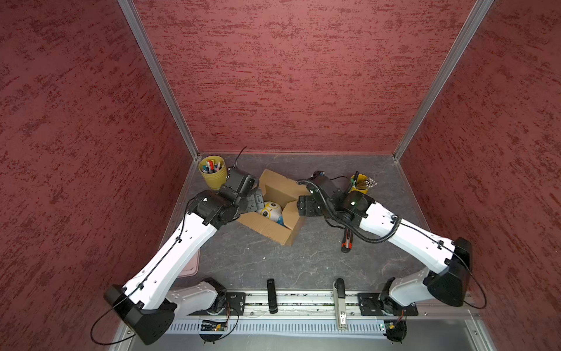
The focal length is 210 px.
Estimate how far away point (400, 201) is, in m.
1.041
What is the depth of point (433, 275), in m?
0.474
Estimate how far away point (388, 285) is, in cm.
67.5
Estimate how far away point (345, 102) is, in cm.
100.0
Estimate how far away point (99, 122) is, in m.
0.631
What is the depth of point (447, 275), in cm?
40.5
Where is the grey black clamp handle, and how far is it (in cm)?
(339, 290), 74.2 cm
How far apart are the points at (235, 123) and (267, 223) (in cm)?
57.6
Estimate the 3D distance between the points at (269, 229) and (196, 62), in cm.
73.3
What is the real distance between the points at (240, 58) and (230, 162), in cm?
54.9
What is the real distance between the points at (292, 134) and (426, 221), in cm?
79.6
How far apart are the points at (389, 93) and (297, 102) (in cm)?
42.4
